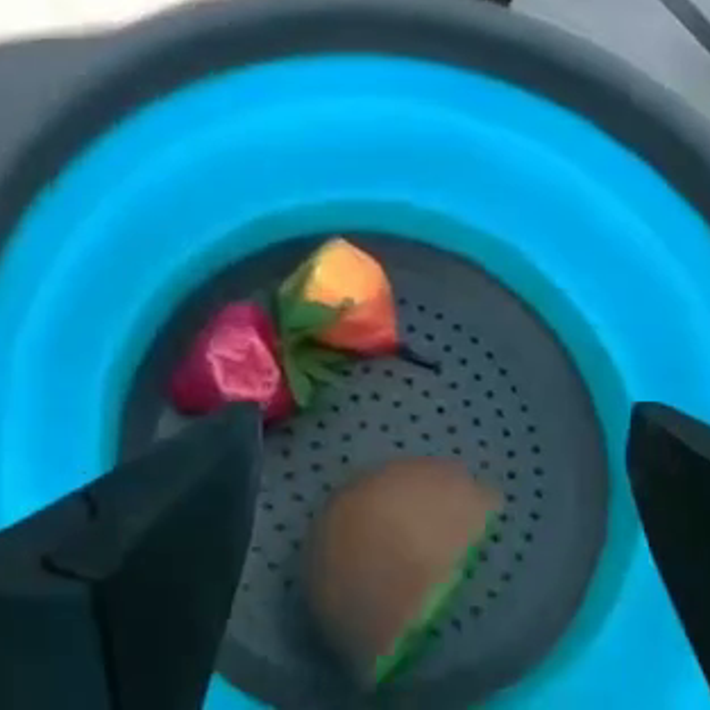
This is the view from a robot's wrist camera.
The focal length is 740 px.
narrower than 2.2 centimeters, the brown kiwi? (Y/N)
N
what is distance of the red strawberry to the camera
19.1 centimeters
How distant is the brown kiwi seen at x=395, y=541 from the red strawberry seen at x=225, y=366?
6.2 centimeters
